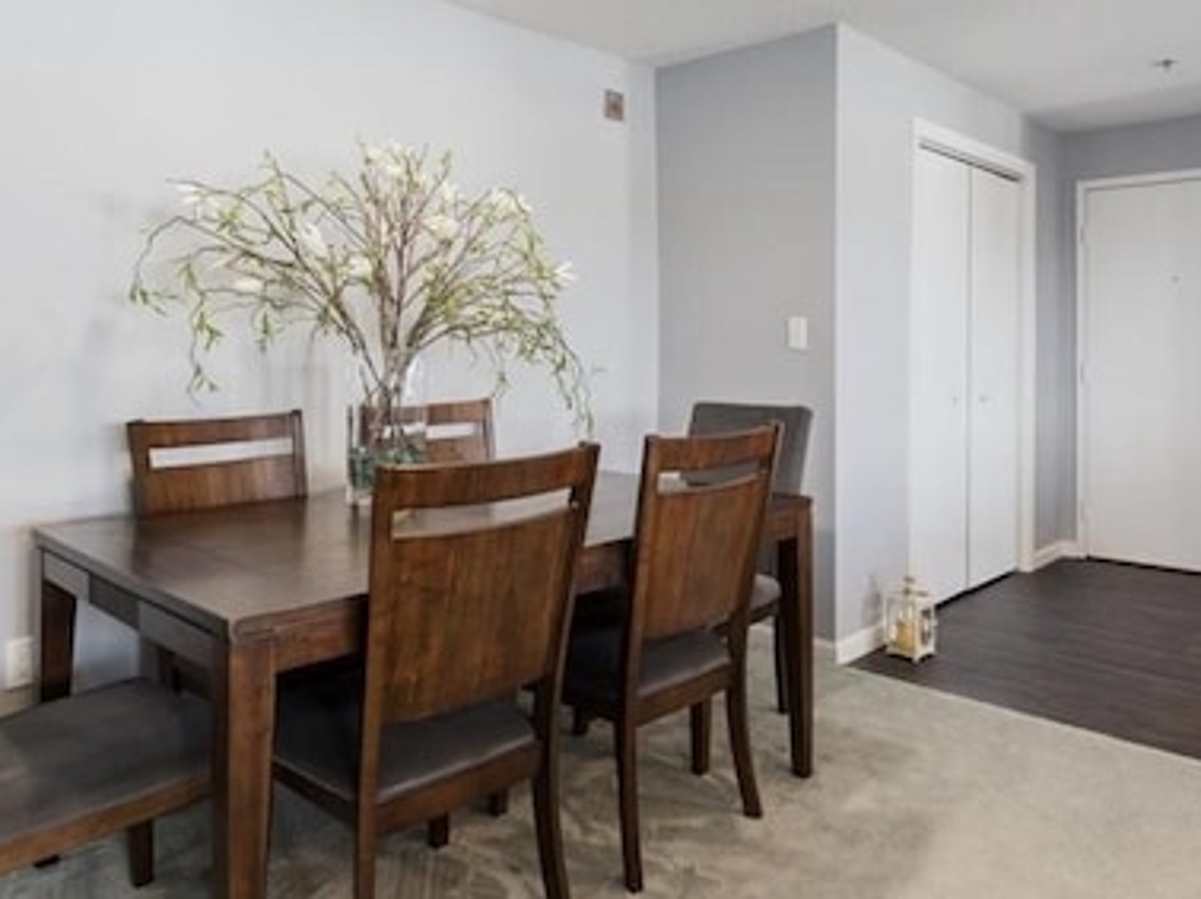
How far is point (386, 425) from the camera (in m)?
2.410
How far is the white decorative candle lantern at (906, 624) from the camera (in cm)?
361.1
